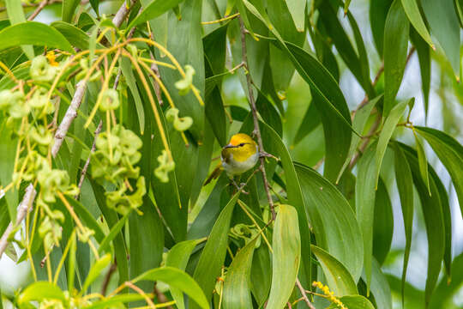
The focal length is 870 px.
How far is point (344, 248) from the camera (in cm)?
118.4
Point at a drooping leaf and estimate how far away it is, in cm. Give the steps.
Location: (405, 205)
Edge pixels: (395, 143), (402, 301)
Size in the image = √((402 - 395)² + (301 - 143)²) = 158 px
Physical size ≈ 24.6 cm
Depth = focal length · physical size / size in the image = 870 · 24.6 / 158 = 135.5 cm
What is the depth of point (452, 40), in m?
1.317
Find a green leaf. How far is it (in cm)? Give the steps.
Location: (291, 196)
Edge pixels: (266, 124), (310, 282)
Size in the image = √((310 - 266)² + (282 - 124)²) = 164 px
Physical size ≈ 21.2 cm
Depth = focal length · physical size / size in the image = 870 · 21.2 / 164 = 112.5 cm
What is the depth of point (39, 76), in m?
0.819
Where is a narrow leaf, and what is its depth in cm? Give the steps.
Location: (335, 274)
Edge pixels: (312, 245), (351, 294)
Size in the image = √((351 - 312)² + (294 - 245)²) = 63 px
Physical size ≈ 8.2 cm
Depth = focal length · physical size / size in the image = 870 · 8.2 / 63 = 113.2 cm
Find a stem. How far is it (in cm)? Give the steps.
Location: (255, 119)
Edge pixels: (240, 16), (273, 219)
Size in the image = √((273 - 240)² + (219 - 16)²) = 206 px
Physical size ≈ 28.7 cm
Depth = focal length · physical size / size in the image = 870 · 28.7 / 206 = 121.2 cm
